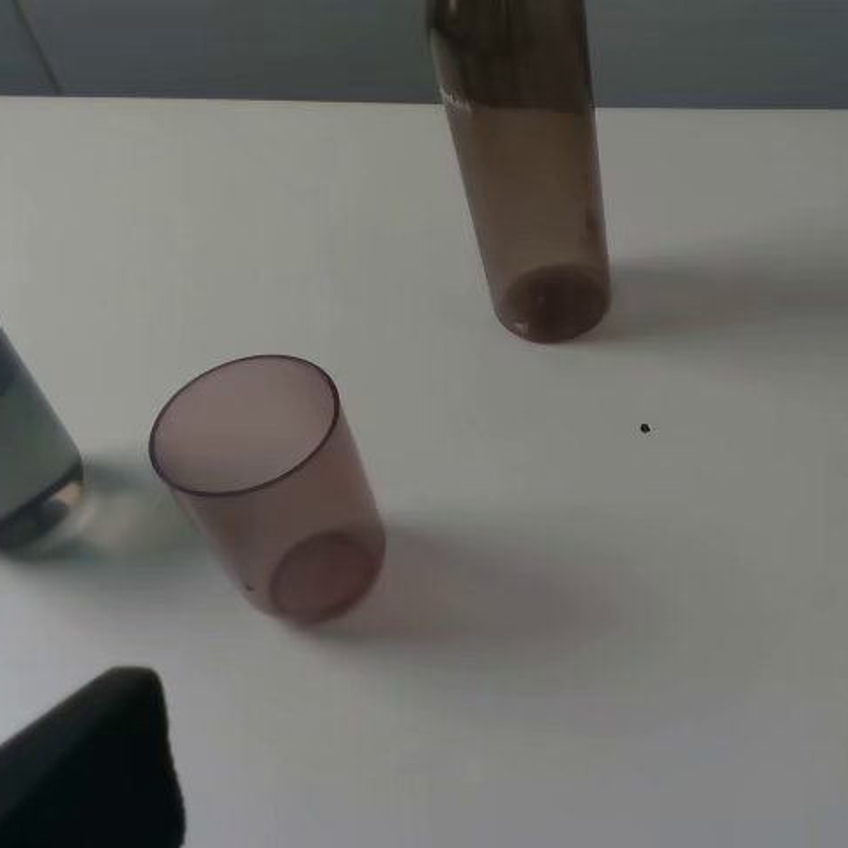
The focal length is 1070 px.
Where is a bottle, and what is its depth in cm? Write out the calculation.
Pixel: (527, 175)
Endpoints: (461, 174), (597, 161)
Span in the image = √((597 − 461)² + (174 − 161)²) = 137 px
Actual span ≈ 6.0 cm
Distance from the camera = focal length × actual span ÷ span in the image = 1070 × 6.0 ÷ 137 = 46.9 cm
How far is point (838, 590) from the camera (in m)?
0.41
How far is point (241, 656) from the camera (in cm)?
41.0
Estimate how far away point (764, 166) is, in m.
0.61
